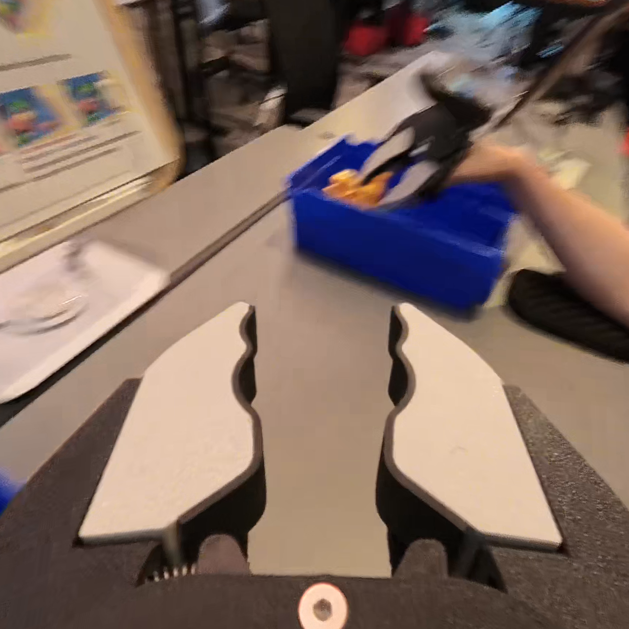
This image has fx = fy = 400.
Q: Is it more than 0.8 meters from the camera to pixel (618, 224)? Write 1 for yes and 0 for no.
A: 0
Q: Checking: how far is pixel (58, 140) from my camera right now?
A: 0.347 meters.
Q: Please tell me the depth of pixel (33, 71) as seen from the camera.
A: 0.330 meters.
